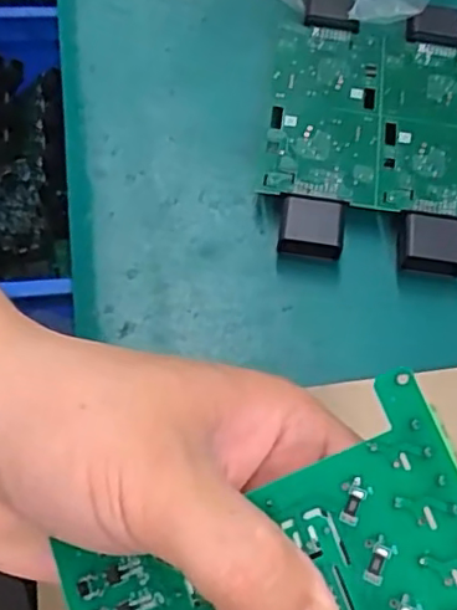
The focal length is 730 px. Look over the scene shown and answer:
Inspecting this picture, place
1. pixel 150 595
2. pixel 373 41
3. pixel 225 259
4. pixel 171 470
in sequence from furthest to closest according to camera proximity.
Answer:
pixel 373 41, pixel 225 259, pixel 150 595, pixel 171 470

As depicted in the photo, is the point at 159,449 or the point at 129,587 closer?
the point at 159,449

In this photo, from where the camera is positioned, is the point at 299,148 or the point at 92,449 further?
the point at 299,148

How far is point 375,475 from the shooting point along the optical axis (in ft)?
0.618

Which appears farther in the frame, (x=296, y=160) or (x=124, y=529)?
(x=296, y=160)

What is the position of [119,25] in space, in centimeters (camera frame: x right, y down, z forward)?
(-6.4, -16.5, 43.3)

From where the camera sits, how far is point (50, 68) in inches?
39.09

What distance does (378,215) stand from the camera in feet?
1.186

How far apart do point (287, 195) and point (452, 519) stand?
212 millimetres

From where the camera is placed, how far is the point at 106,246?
1.188 ft

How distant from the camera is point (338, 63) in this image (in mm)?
397

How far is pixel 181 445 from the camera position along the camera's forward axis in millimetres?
188

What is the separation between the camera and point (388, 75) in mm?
393

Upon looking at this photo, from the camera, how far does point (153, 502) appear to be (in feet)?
0.593

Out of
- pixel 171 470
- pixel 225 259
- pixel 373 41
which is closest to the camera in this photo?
pixel 171 470

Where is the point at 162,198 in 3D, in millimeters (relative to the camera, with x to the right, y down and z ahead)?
(-34, -55, 375)

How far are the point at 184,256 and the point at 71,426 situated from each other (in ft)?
0.599

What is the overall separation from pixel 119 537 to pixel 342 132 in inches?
10.13

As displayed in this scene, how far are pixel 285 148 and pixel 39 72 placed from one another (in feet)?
2.380

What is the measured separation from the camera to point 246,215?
371 millimetres

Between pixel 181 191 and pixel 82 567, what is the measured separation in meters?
0.212

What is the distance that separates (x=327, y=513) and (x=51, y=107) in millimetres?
884

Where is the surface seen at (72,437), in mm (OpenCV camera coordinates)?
(-39, 34, 188)
